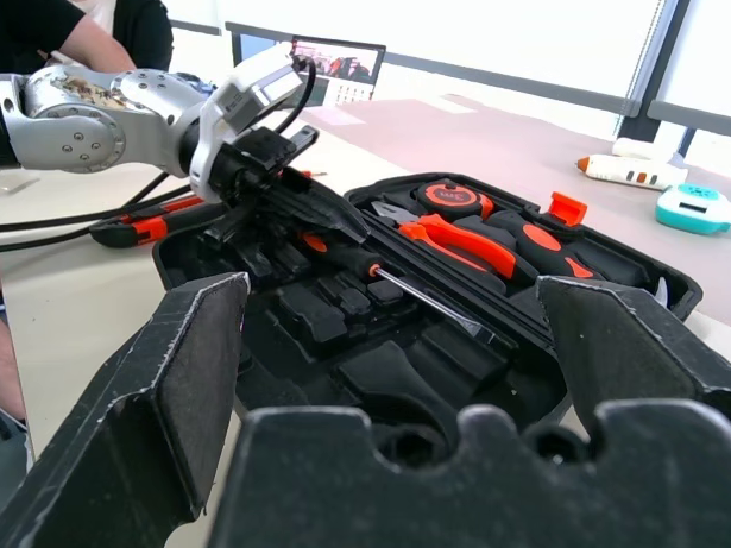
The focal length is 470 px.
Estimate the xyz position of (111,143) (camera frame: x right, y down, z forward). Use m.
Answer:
(-0.160, -0.082, 0.293)

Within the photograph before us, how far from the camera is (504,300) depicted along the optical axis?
0.898ft

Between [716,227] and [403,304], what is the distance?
0.359 metres

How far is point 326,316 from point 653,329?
0.202 m

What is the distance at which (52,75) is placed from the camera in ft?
0.933

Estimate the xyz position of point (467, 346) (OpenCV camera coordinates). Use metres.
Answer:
(0.054, 0.039, 0.251)

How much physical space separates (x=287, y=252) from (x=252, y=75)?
10.8 centimetres

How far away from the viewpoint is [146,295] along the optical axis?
298 millimetres

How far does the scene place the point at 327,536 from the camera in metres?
0.040

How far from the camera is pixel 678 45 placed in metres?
0.782

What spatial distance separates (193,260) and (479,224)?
0.208m

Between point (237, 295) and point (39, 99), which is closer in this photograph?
point (237, 295)

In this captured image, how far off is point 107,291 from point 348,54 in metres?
0.832

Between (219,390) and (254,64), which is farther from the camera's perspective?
(254,64)

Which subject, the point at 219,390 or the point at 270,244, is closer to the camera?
the point at 219,390

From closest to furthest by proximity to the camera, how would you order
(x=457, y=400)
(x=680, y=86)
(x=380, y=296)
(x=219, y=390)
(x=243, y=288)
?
(x=219, y=390), (x=243, y=288), (x=457, y=400), (x=380, y=296), (x=680, y=86)

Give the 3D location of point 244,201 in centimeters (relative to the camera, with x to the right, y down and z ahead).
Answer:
(-7.8, -4.6, 29.9)

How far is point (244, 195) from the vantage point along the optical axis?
0.968 ft

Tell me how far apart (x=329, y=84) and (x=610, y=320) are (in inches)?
41.08

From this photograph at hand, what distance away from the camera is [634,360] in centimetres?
6.9

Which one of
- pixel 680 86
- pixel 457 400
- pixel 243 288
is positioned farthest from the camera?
pixel 680 86

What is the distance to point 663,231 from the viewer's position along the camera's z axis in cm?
45.2

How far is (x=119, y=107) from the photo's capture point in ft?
0.946
